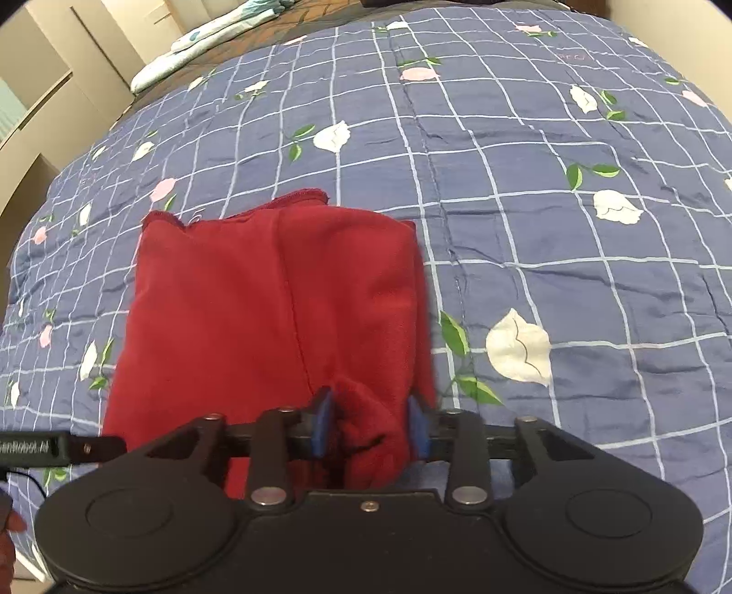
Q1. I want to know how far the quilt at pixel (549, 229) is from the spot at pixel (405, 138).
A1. about 176 mm

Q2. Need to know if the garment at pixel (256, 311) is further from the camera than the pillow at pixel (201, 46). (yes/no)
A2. no

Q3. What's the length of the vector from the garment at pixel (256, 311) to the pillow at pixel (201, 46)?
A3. about 1309 mm

